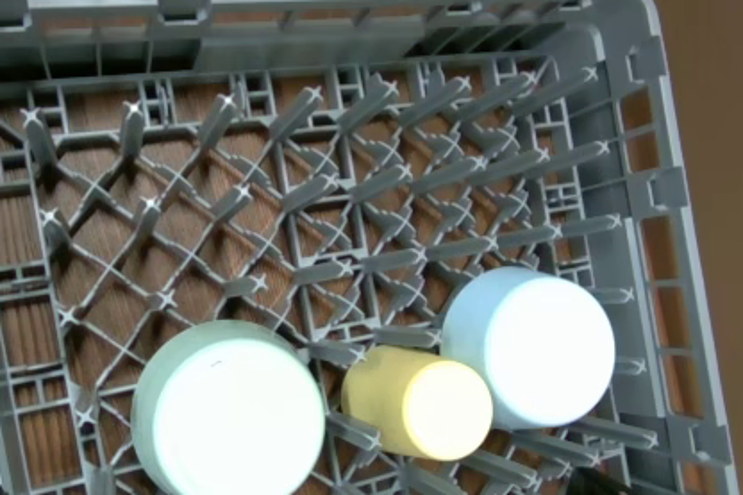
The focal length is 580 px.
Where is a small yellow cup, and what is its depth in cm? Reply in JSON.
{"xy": [417, 392], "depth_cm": 33.4}
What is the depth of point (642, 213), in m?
0.447
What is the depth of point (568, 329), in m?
0.383
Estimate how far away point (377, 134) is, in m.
0.452
